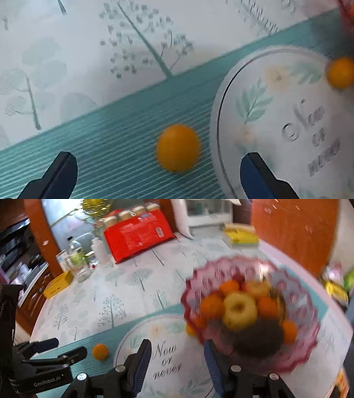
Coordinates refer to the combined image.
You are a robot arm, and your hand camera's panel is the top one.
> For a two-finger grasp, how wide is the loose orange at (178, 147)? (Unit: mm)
33 millimeters
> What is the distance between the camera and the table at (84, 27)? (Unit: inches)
10.0 inches
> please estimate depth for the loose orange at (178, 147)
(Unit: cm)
16.6 centimeters
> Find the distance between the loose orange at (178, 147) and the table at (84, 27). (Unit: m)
0.167 meters
